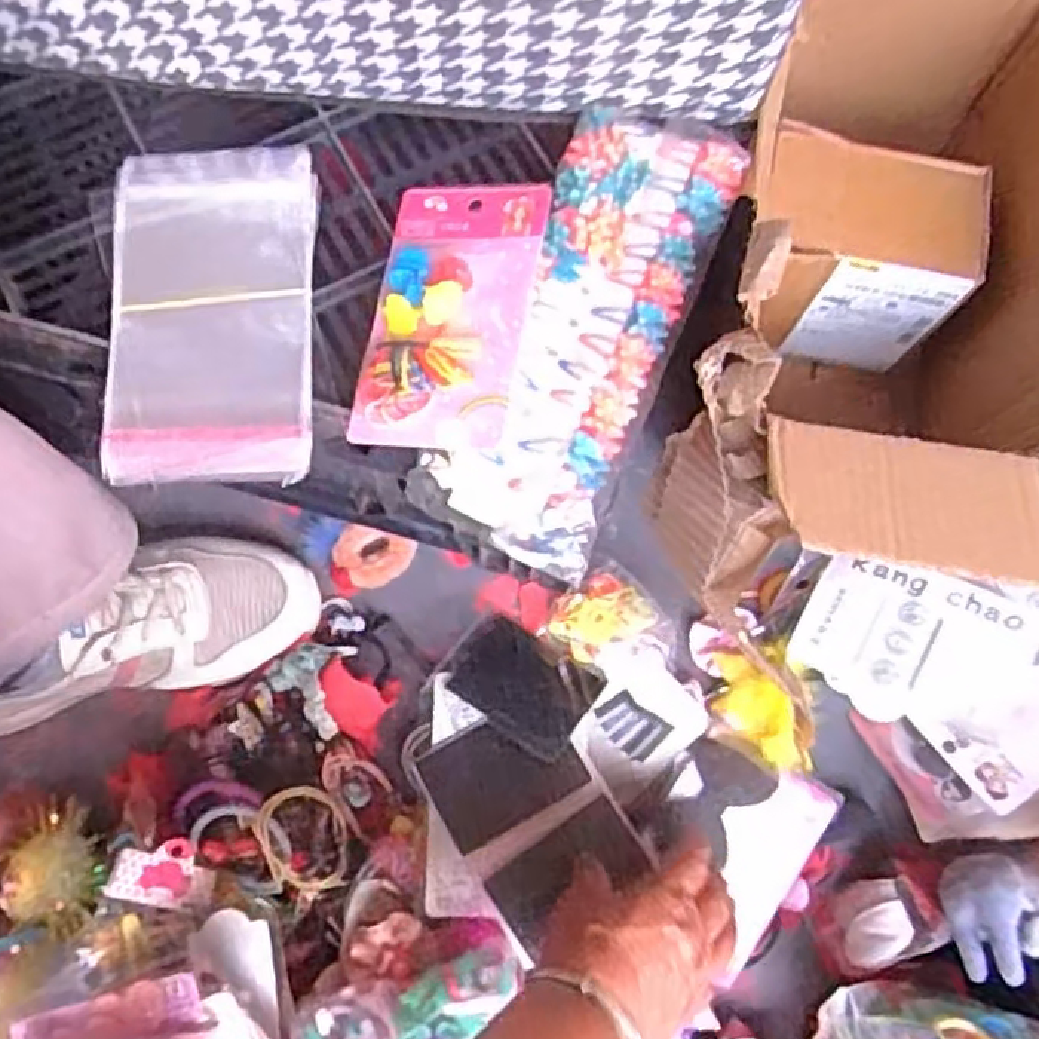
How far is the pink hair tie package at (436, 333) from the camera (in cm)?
44.5
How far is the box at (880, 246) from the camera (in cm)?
59.2
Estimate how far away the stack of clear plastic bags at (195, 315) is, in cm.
46.1
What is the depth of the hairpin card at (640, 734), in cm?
59.3
